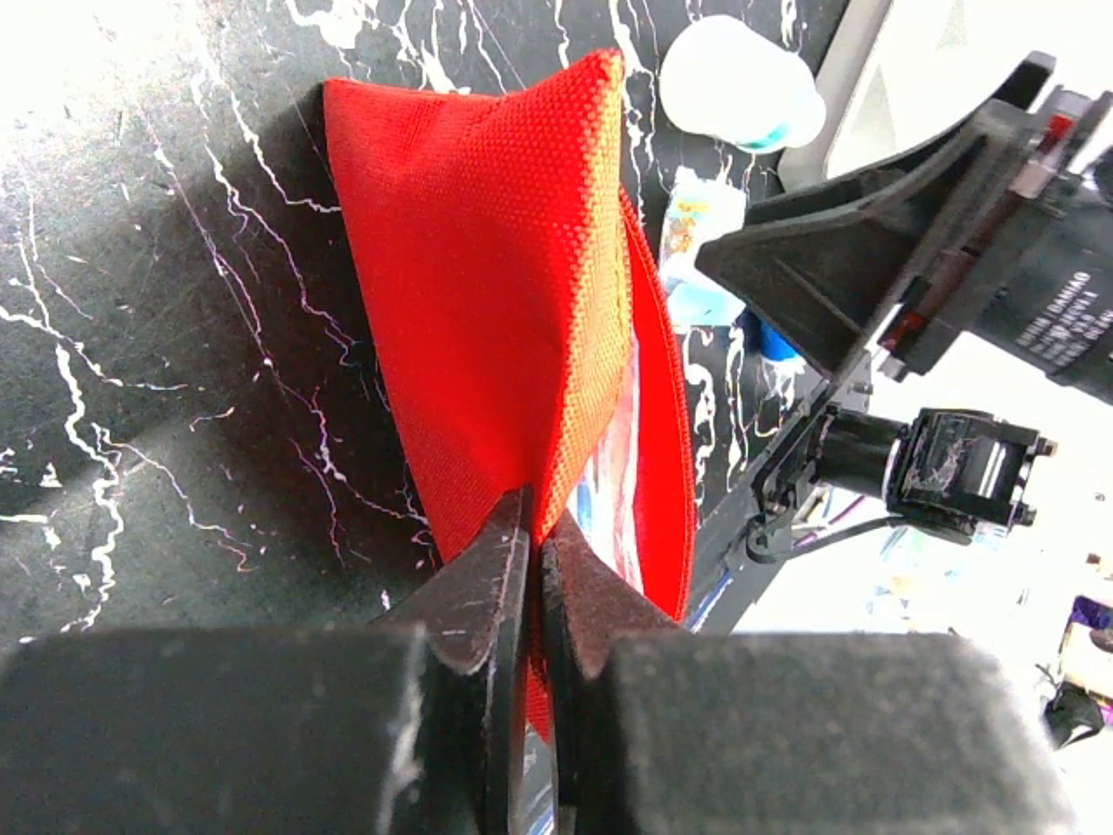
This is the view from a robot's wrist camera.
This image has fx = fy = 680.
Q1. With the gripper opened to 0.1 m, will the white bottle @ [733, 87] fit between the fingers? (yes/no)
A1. yes

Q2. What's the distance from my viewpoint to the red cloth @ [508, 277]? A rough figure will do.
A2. 0.12 m

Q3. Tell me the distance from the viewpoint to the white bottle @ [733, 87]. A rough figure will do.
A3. 0.29 m

